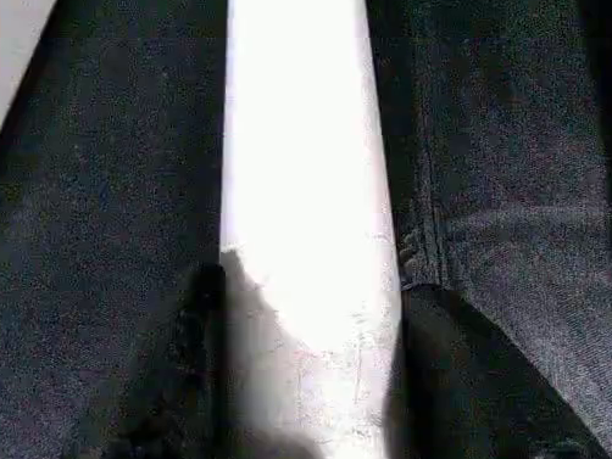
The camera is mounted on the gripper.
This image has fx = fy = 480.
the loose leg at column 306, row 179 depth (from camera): 4.0 in
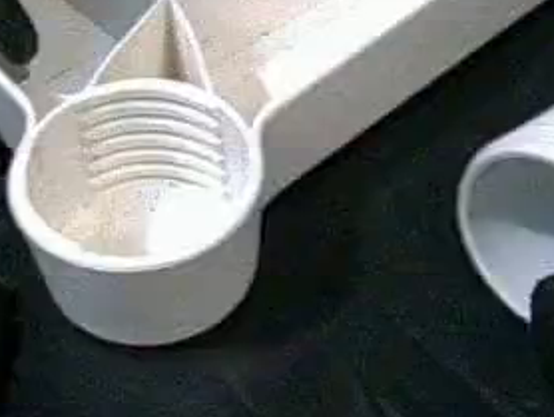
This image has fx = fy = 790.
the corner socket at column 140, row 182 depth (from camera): 8.4 in
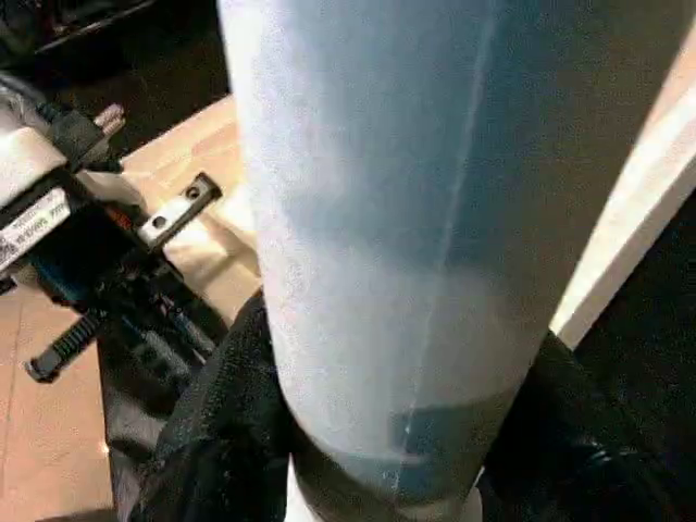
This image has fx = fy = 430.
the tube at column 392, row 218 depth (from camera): 1.7 in
